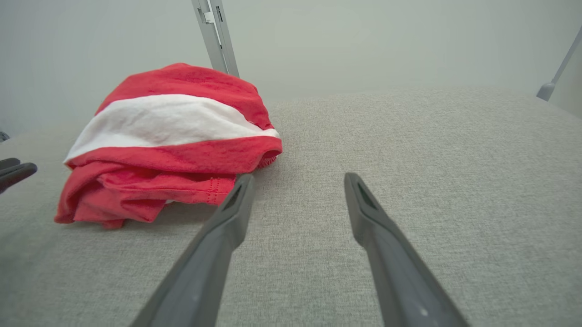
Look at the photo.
Prompt: What length does the garment at column 168, row 136 have? Report lengths in cm. Roughly is fine. Say it as you would aloud.
Response: eighteen centimetres

Prompt: Tell me the distance from the viewpoint to the garment at column 168, row 136. Report lengths in cm. Roughly is fine. Say it as you would aloud.
Response: sixteen centimetres

